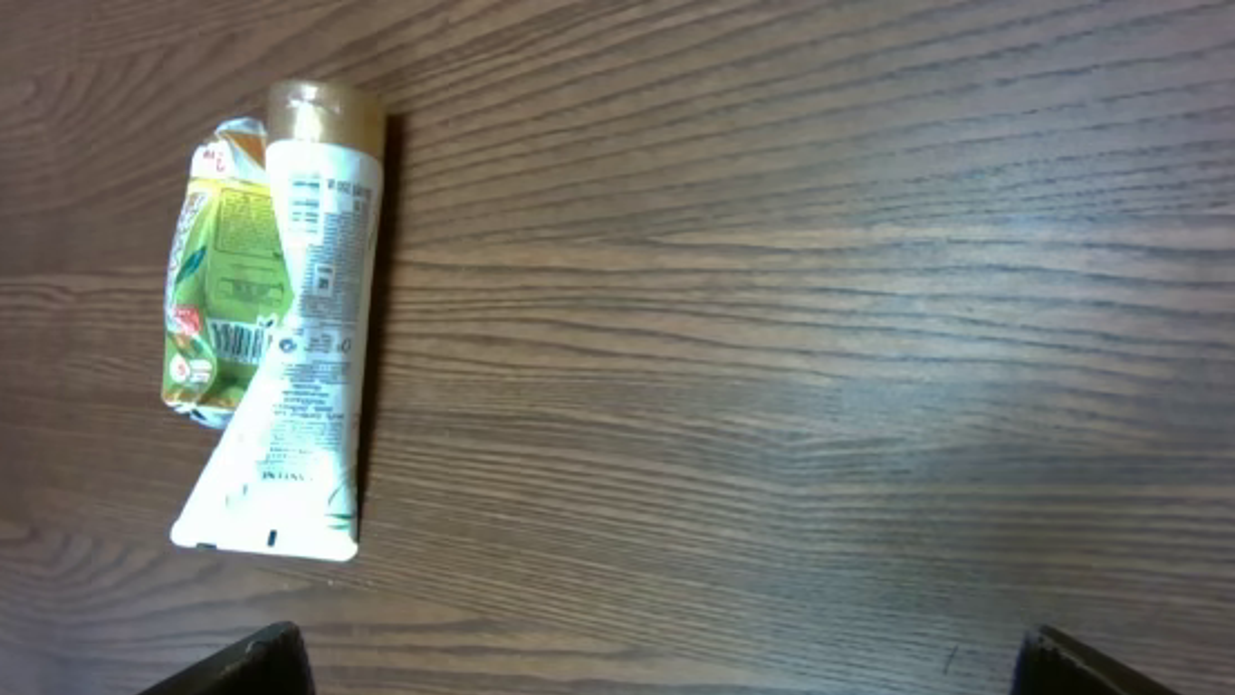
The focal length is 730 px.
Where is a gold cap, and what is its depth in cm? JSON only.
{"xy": [318, 110], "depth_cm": 29.7}
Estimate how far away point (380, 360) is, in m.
0.342
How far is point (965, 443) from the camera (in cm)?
24.0
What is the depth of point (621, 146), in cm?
28.8
